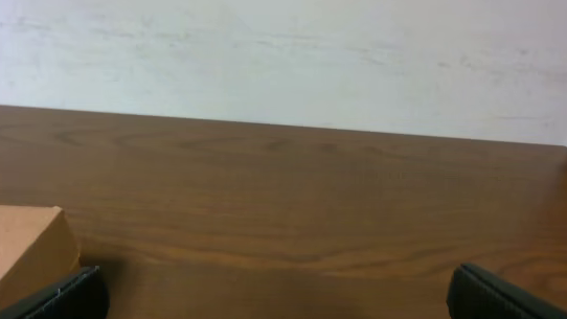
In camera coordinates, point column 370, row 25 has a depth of 21 inches.
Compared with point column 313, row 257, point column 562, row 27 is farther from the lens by 9 inches.
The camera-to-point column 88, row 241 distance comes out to 13 inches.
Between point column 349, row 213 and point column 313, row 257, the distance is 4 inches.
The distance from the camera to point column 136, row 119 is 23 inches.
